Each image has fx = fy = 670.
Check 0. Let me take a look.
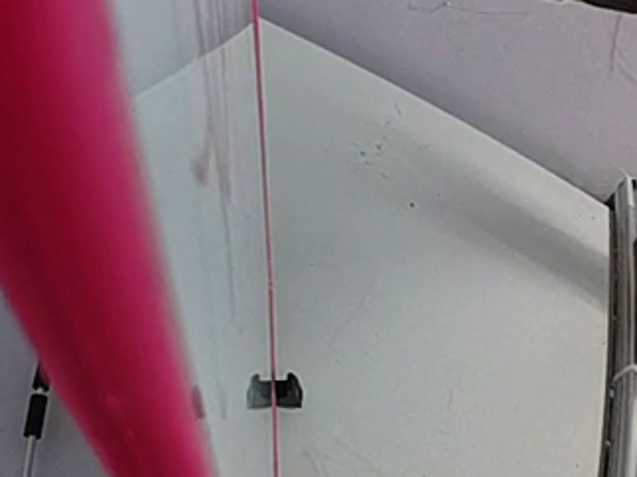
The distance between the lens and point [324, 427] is 43.6 centimetres.
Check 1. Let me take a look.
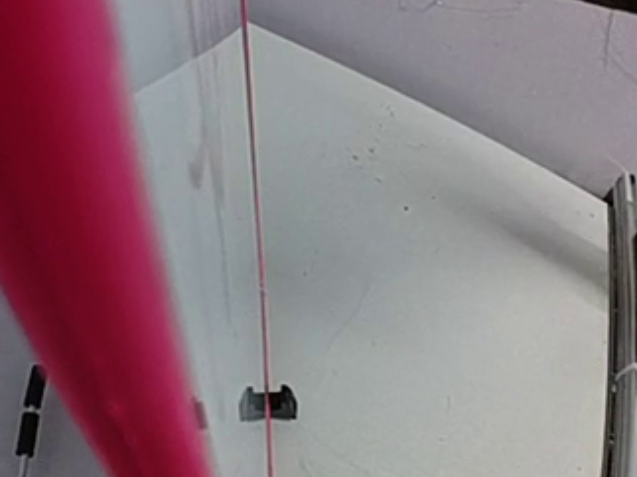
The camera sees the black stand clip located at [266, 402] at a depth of 43.1 centimetres.
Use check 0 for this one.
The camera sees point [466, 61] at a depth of 70.3 centimetres.
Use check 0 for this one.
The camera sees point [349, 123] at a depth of 65.2 centimetres.
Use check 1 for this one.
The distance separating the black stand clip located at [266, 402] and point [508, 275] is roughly 26.8 centimetres.
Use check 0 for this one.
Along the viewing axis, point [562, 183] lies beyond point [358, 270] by 18.2 centimetres.
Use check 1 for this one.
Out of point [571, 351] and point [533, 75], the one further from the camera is point [533, 75].
